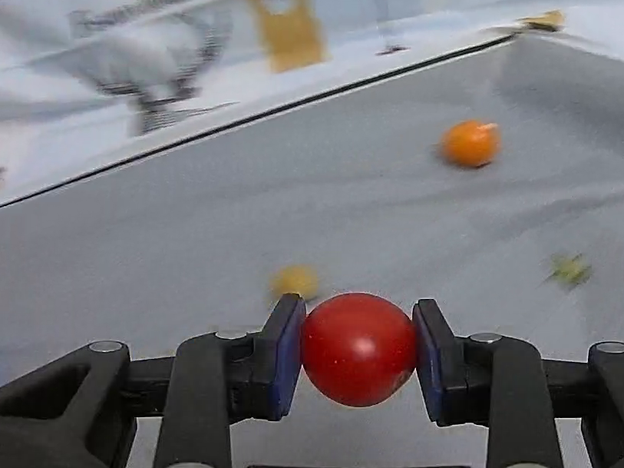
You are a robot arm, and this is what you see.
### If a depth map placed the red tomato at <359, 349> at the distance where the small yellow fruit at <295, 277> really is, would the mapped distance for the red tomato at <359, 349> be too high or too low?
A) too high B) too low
A)

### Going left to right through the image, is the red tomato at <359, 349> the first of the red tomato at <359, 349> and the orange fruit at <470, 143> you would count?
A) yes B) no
A)

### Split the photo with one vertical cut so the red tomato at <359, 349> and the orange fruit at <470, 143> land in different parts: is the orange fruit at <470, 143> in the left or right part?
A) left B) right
B)

